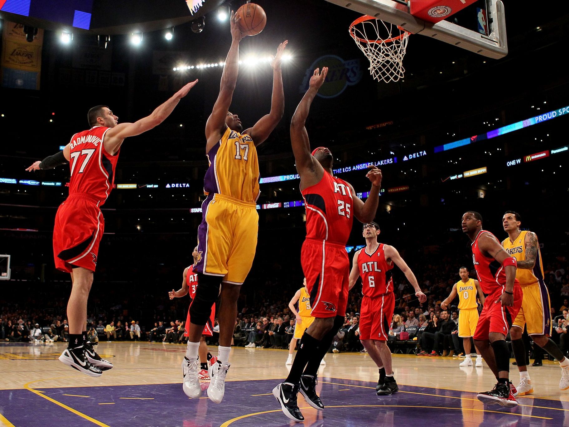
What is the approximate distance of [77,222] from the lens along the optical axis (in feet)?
14.2

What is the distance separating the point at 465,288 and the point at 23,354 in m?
12.2

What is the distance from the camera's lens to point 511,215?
730 cm

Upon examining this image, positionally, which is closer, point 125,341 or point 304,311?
point 304,311

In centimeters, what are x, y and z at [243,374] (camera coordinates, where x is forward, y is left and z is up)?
(895, 73, -289)

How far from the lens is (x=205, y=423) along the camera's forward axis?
4.34 m

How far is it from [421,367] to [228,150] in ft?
26.9

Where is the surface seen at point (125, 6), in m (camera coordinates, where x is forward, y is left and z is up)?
(18.10, 5.77, 7.51)

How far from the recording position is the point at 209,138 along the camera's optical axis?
461cm

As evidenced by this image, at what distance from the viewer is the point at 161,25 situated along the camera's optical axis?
18.8 meters

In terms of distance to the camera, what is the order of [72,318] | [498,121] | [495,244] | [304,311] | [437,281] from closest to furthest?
[72,318] < [495,244] < [304,311] < [437,281] < [498,121]

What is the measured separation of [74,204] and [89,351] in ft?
4.21

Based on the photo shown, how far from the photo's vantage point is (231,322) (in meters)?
4.31

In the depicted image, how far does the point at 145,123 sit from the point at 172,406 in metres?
2.96

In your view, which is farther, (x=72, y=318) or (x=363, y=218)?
(x=363, y=218)

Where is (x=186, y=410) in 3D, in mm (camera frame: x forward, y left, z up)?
(5047, 995, -1990)

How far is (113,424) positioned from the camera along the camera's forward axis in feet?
13.8

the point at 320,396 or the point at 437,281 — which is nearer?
the point at 320,396

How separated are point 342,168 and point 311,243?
93.8 ft

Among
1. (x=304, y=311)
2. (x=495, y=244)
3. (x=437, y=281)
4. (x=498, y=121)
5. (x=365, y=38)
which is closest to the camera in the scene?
(x=495, y=244)

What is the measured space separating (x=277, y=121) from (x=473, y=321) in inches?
366

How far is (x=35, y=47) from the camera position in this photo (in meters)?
29.3

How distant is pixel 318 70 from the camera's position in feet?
16.8
